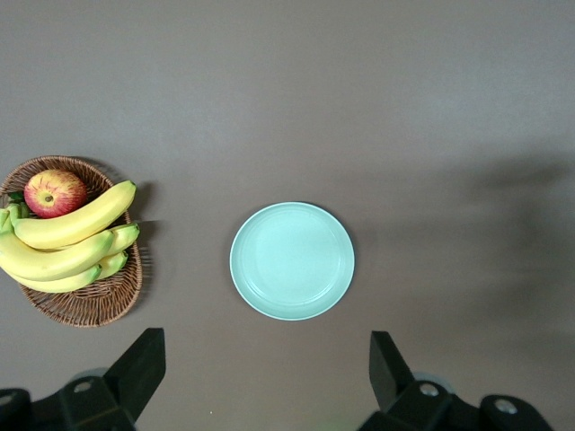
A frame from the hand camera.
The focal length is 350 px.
**Does a leftward nudge carry the brown wicker basket seen at (101,303) toward the centre or away from the centre of the image?**
away from the centre

**Would the centre of the photo get closer to the brown wicker basket seen at (101,303) if the brown wicker basket seen at (101,303) were nudged slightly leftward?**
no

